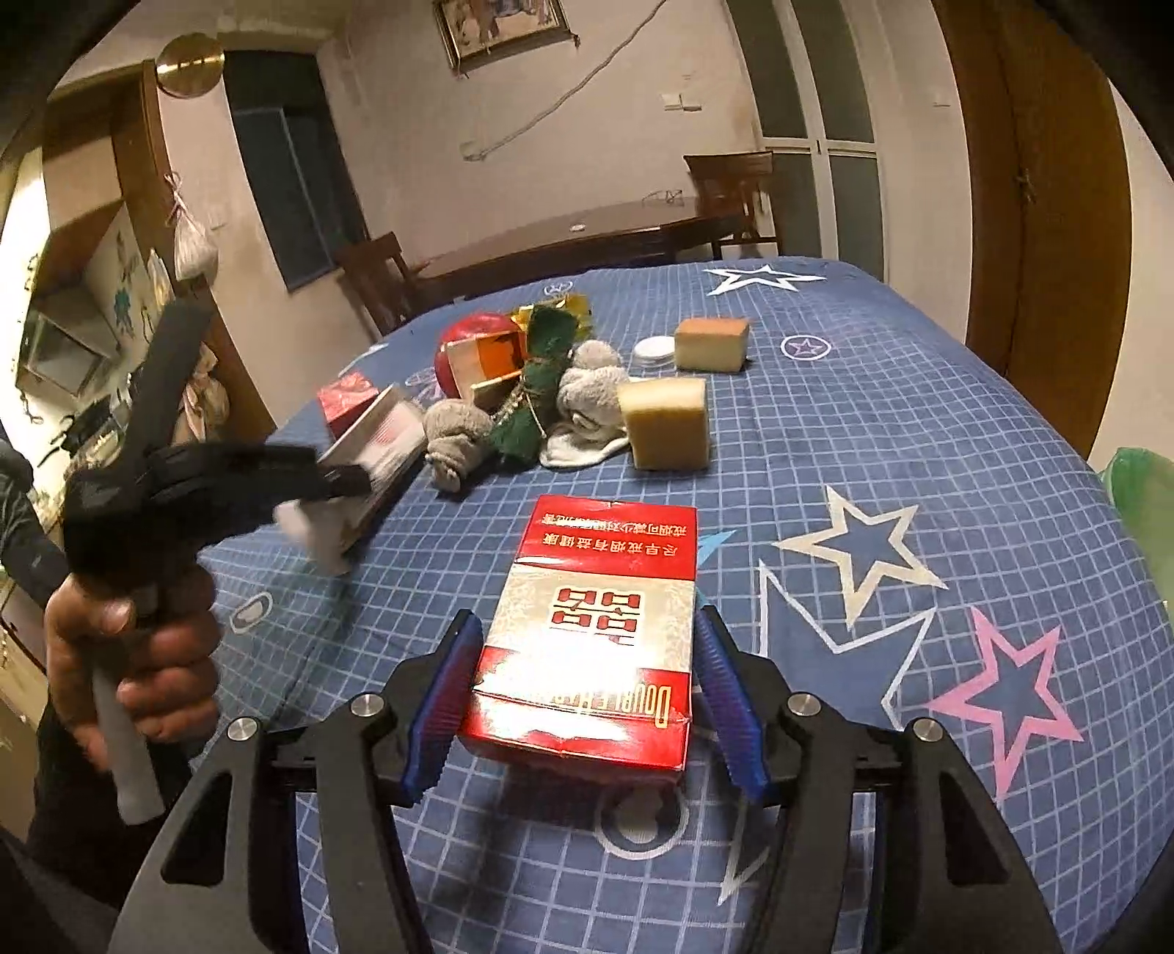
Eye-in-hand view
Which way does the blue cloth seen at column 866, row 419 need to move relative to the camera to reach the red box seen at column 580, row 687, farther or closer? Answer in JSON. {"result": "closer"}
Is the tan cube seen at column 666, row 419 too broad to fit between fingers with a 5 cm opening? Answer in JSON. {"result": false}
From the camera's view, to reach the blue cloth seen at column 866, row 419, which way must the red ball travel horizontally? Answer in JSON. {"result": "right"}
